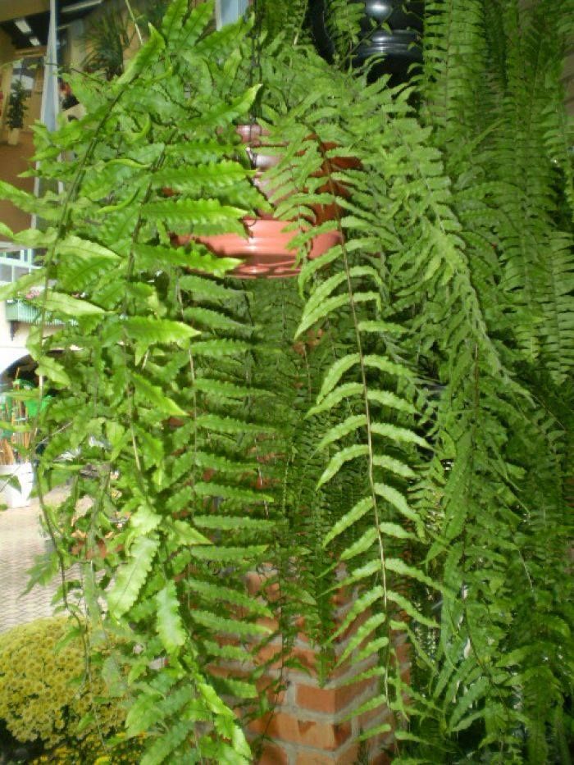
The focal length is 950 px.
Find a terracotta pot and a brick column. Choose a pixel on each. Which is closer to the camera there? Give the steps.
Terracotta pot: at (269, 227), depth ~ 122.5 cm
Brick column: at (319, 706), depth ~ 194.6 cm
Compare the depths: 122.5 < 194.6
Closer: terracotta pot
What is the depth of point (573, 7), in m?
1.334
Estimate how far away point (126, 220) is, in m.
1.121
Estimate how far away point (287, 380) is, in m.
1.388
